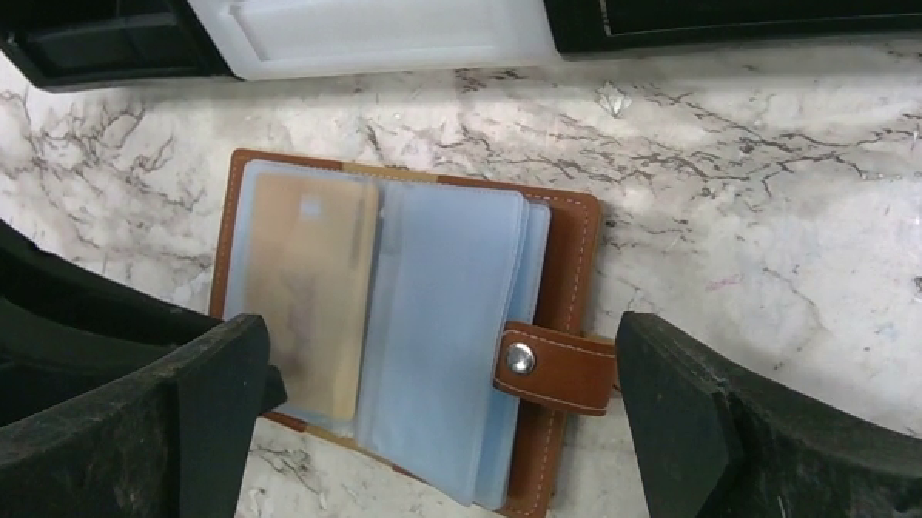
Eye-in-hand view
Query: Locate the tan credit card in 3D relative to the camera. Output x, y, z in inches, where the axes are x forward, y left, z up.
Result: [9.8, 2.4, 0.5]
